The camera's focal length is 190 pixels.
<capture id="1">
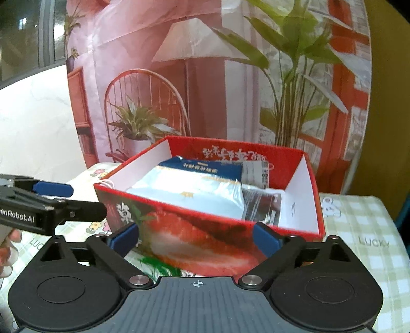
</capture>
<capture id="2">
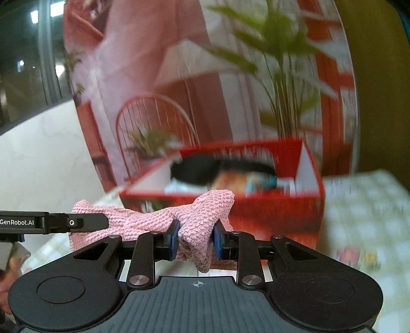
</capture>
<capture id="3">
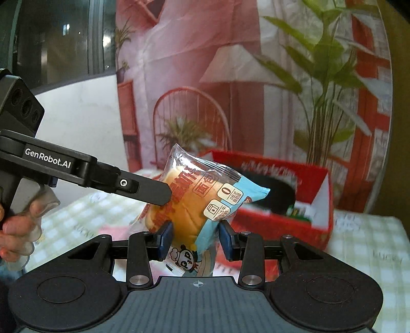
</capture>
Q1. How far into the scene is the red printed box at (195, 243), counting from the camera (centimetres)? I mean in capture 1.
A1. 22

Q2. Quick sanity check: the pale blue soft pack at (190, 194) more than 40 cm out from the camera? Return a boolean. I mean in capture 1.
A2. False

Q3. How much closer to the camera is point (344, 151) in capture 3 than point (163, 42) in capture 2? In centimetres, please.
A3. 8

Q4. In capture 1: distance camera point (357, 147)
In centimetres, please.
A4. 36

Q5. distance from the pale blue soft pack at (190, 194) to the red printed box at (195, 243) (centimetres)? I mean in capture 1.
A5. 8

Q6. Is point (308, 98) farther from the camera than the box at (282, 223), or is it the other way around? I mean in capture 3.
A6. point (308, 98)

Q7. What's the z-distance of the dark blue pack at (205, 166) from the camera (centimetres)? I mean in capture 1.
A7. 33

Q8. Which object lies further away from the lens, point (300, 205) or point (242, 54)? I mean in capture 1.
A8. point (242, 54)

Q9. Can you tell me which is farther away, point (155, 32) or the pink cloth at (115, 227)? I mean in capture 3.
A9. point (155, 32)

